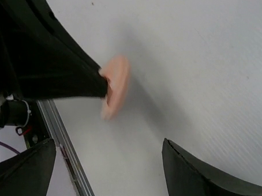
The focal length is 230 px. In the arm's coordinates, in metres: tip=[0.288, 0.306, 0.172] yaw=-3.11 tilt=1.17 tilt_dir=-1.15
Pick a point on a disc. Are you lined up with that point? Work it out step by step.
Disc: at (116, 84)
Where the gripper would land if lowered straight down: (204, 146)
Offset right in the image: about -0.009 m
Offset up in the image: about 0.045 m
Image right, in the arm's axes = (cos(yaw), sin(yaw)) = (cos(-3.11), sin(-3.11)) = (-1.000, -0.032)
Image up, in the arm's axes = (-sin(yaw), cos(yaw)) = (0.032, -1.000)
Move = offset right * image right + offset up * image up = -0.009 * (-1.000, -0.032) + 0.045 * (0.032, -1.000) = (0.010, -0.045) m
Goal = tip + move = (0.288, 0.306) + (0.010, -0.045) = (0.298, 0.261) m
Length of the move = sqrt(0.010^2 + (-0.045)^2) = 0.046 m
Lined up (within 0.02 m)? 0.046 >= 0.02, so no
